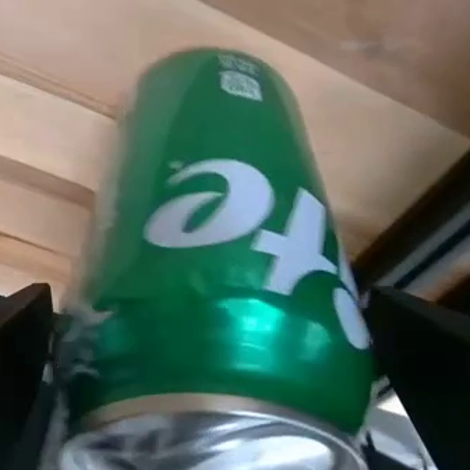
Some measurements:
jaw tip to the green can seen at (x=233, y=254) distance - 2.9 cm
